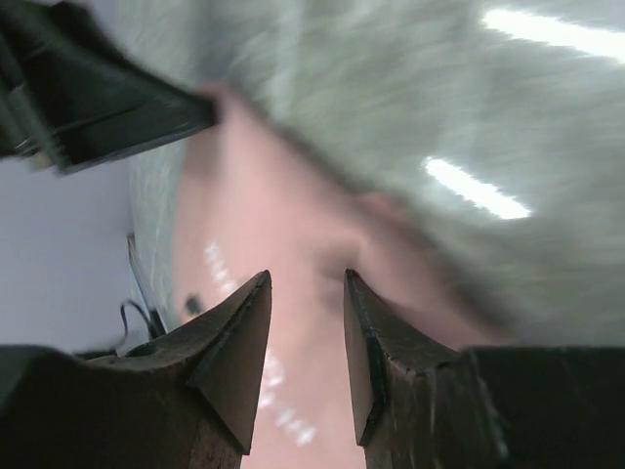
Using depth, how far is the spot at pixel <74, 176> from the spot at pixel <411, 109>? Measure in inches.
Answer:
27.1 in
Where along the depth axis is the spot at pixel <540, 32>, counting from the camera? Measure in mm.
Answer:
94 mm
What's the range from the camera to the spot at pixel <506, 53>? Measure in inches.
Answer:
4.0 in
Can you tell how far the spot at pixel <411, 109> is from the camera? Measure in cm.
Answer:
13.2 cm
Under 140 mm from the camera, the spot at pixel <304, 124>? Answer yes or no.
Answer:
no
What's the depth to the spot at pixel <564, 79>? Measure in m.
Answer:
0.092 m
